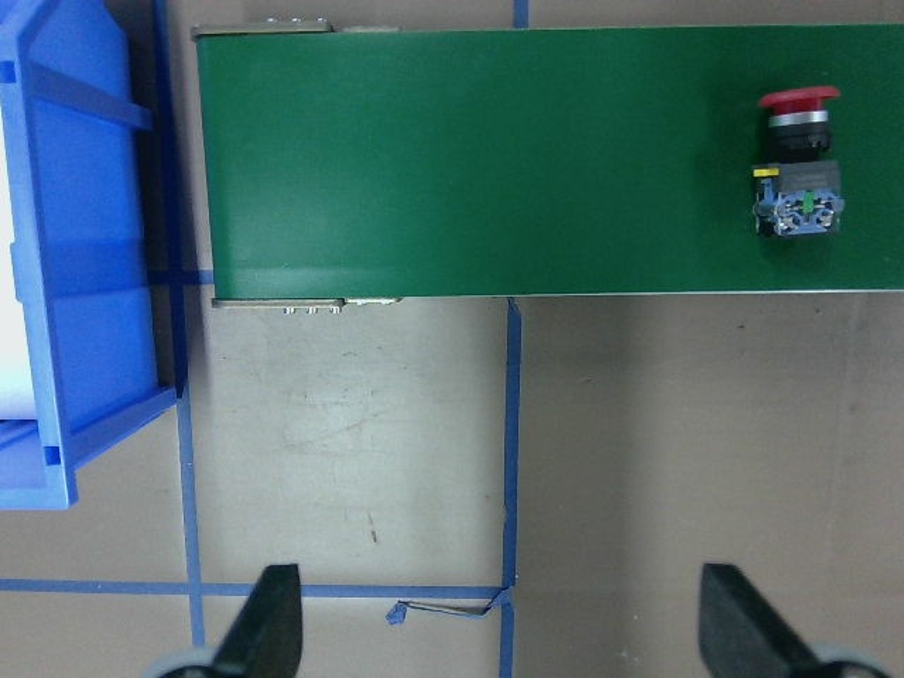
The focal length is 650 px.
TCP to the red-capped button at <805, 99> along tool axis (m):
0.219
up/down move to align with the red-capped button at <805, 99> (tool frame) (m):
up by 0.167
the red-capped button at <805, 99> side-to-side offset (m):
right by 0.178
